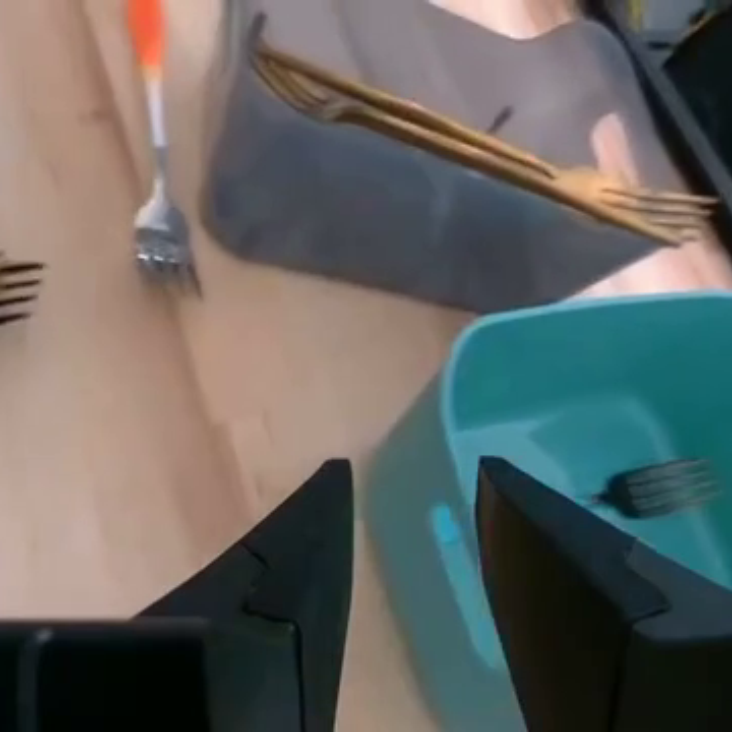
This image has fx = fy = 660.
I can touch the dark fork at (659,484) with my fingertips by moving 13.1cm right, 10.4cm down and 17.6cm forward.
Pointing the fingers straight at the orange-handled fork at (159,212) calls for a shift of 9.1cm left and 2.2cm up.
The horizontal offset in the image from the tool tip to the grey tray at (385,212) is 0.1cm left.
The side offset from the fingertips to the teal tray at (527,409) works out to 6.5cm right.
